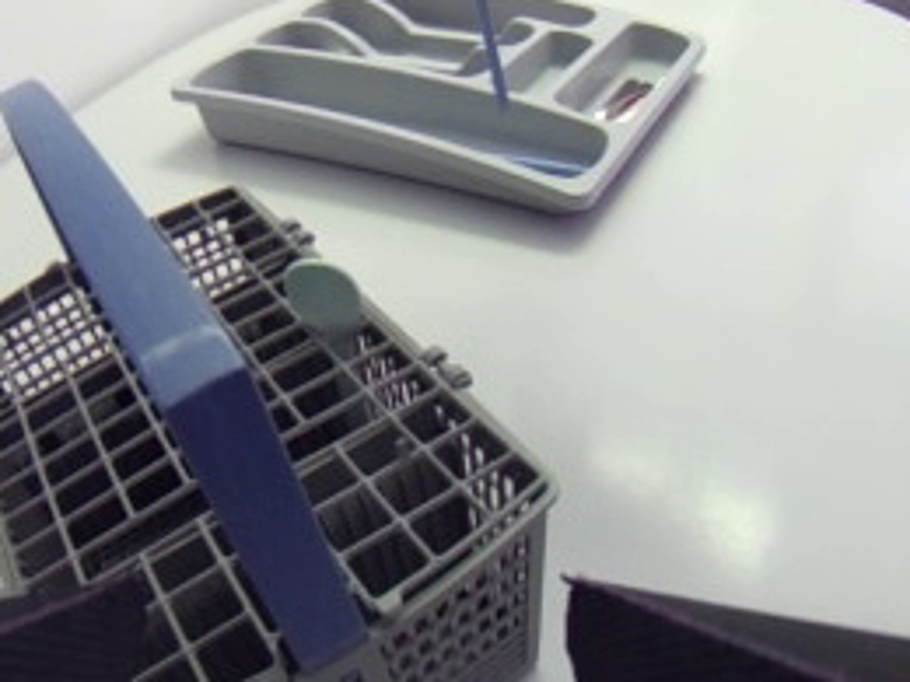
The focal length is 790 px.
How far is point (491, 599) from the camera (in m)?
0.23
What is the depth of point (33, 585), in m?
0.21
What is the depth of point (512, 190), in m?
0.48
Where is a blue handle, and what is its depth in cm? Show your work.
Pixel: (162, 323)
Edge pixels: (148, 389), (230, 343)
Apparent span = √((230 − 148)² + (389 − 343)²) = 94 px
Actual span ≈ 1.6 cm
Depth = focal length × actual span / apparent span = 790 × 1.6 / 94 = 13.4 cm
